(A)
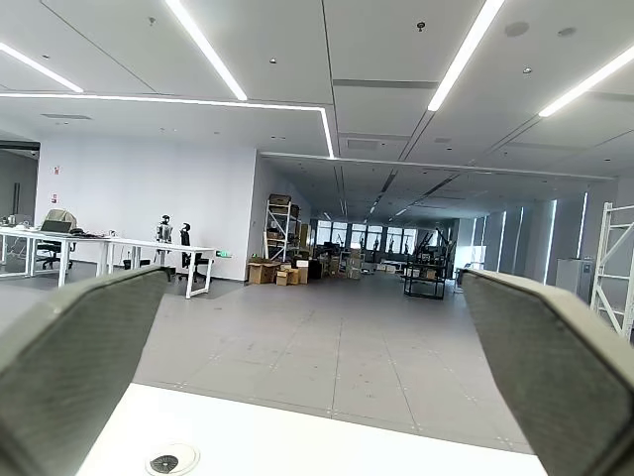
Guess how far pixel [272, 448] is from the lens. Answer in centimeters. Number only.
37.6
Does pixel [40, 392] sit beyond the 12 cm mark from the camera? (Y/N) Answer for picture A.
N.
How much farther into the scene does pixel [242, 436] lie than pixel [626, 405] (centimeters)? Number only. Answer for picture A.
35.2
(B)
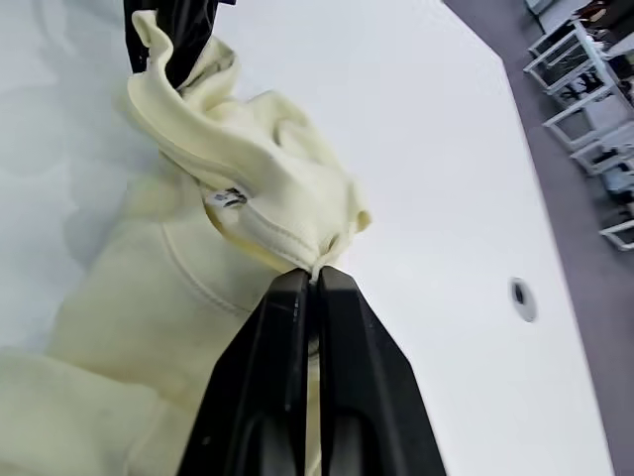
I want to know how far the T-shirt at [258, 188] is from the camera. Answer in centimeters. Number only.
11.2
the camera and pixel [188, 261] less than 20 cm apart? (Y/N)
Y.
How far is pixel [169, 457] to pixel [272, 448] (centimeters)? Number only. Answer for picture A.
11.9
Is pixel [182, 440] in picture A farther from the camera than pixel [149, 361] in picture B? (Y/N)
Y.
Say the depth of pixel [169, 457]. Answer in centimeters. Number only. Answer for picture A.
34.6
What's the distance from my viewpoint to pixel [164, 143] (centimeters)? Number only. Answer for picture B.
12.5
